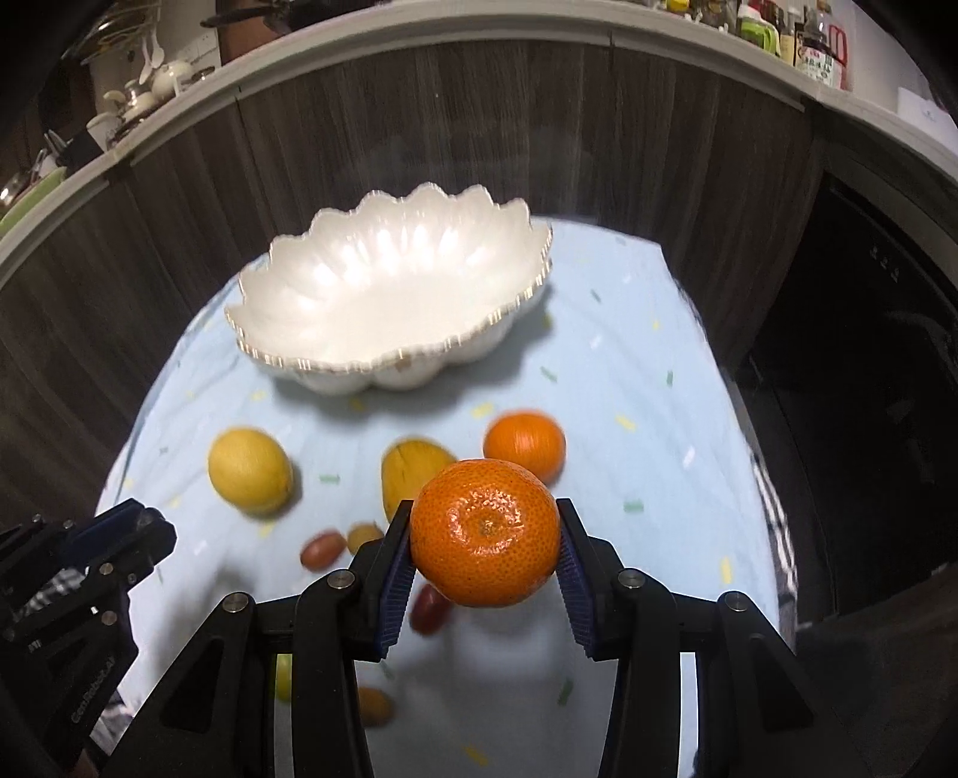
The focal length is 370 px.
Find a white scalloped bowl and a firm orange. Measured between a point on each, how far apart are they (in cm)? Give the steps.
White scalloped bowl: pixel (390, 290), depth ≈ 34.3 cm
Firm orange: pixel (484, 525), depth ≈ 9.4 cm
Difference in the image plane ≈ 17.6 cm
Depth difference = 34.3 − 9.4 = 24.9 cm
Total distance = √(difference in the image plane² + depth difference²) = √(17.6² + 24.9²) = 30.5 cm
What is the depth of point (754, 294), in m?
0.586
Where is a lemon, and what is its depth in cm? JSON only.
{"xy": [251, 471], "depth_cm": 18.5}
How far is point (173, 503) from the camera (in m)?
0.210
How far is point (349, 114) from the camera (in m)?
0.402
